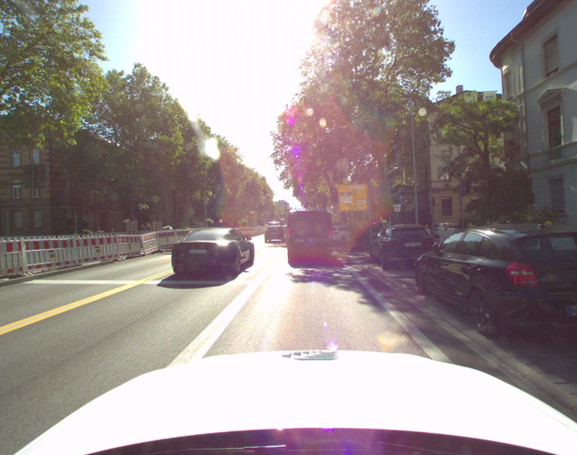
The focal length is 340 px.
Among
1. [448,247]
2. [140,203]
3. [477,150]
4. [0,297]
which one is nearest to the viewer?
[448,247]

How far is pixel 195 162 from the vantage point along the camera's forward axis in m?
47.1

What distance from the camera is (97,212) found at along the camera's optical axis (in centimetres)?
5217

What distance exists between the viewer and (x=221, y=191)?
69944 millimetres

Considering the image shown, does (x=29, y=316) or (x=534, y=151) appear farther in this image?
(x=534, y=151)

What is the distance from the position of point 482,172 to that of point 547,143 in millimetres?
3508

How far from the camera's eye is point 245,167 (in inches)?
2921

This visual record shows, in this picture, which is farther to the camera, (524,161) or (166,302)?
(524,161)

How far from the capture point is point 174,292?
7.86 meters

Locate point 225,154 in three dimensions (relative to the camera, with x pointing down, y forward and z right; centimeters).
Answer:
(-1432, 6790, -1236)

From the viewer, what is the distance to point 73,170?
38.0 meters

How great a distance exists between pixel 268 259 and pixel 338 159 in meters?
20.3

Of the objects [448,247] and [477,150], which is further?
[477,150]

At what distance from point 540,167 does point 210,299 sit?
20.2 metres

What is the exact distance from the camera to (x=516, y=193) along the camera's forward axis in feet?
62.8

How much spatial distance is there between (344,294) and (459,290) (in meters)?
2.68

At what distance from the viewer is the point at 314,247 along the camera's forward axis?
14.8 metres

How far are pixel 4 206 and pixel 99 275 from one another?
41441 millimetres

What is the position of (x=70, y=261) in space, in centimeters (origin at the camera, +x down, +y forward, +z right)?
(114, 1203, -736)

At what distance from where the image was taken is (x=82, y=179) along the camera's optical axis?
120 ft

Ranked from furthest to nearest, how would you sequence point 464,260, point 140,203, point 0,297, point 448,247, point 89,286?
point 140,203 → point 89,286 → point 0,297 → point 448,247 → point 464,260

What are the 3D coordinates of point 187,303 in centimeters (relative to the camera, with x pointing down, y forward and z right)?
(144, 667, -191)

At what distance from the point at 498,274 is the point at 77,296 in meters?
8.08
